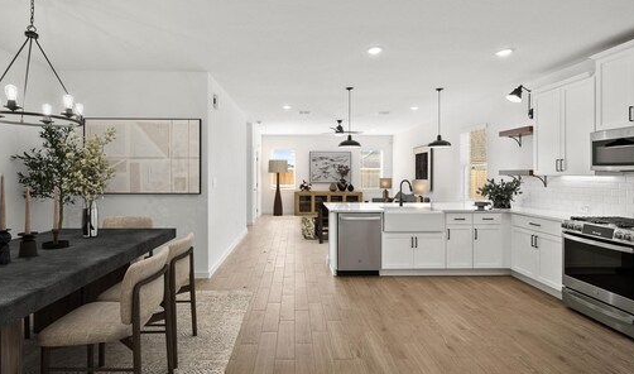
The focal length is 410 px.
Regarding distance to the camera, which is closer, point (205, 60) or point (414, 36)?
point (414, 36)

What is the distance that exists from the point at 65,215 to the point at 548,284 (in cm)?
571

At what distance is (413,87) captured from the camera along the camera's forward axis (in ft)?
19.8

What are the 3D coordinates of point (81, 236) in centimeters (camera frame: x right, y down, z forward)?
(-189, 40, 323)

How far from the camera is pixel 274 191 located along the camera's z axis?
42.0 ft

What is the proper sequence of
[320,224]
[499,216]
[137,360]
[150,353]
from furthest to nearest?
[320,224] → [499,216] → [150,353] → [137,360]

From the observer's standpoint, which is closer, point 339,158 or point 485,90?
point 485,90

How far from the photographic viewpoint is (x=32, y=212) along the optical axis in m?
4.73

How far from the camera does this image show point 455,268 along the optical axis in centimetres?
532

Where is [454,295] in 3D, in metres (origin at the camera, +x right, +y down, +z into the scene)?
(1.50, 1.18, 4.52)

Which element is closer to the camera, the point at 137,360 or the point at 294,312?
the point at 137,360

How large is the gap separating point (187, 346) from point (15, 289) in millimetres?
1576

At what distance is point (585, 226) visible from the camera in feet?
12.3

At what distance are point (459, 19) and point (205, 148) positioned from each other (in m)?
3.26

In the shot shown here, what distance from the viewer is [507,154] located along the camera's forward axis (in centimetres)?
592

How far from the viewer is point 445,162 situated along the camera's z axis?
8.34m

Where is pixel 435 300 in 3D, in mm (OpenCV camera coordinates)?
(1236, 1186, 4314)

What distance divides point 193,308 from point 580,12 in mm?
3907

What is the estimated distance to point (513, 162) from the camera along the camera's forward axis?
18.9 ft

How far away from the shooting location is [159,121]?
5080 mm

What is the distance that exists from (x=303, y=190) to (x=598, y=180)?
867 cm

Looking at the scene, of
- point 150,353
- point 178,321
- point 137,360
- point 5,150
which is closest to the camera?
point 137,360

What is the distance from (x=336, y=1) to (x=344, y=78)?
2375mm
